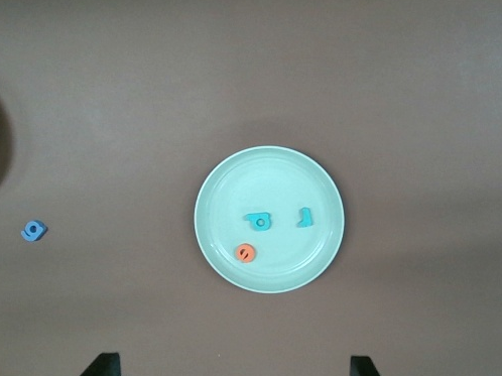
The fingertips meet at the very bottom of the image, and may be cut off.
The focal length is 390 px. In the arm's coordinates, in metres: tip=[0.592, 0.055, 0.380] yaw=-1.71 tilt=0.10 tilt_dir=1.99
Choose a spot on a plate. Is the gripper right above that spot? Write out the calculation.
Plate: at (269, 216)
Going straight down, the gripper lands at: (278, 218)
Offset right in the image ~ -0.013 m
Offset up in the image ~ 0.003 m
Image right, in the arm's axes = (cos(yaw), sin(yaw)) = (cos(-1.71), sin(-1.71)) = (-0.139, -0.990)
Image up, in the arm's axes = (-sin(yaw), cos(yaw)) = (0.990, -0.139)
Move = offset right * image right + offset up * image up = -0.013 * (-0.139, -0.990) + 0.003 * (0.990, -0.139) = (0.005, 0.012) m
Target = tip + move = (0.592, 0.055) + (0.005, 0.012) = (0.597, 0.067) m
Distance to move = sqrt(0.005**2 + 0.012**2) = 0.013 m
Lined up (within 0.02 m)? 0.013 < 0.02, so yes
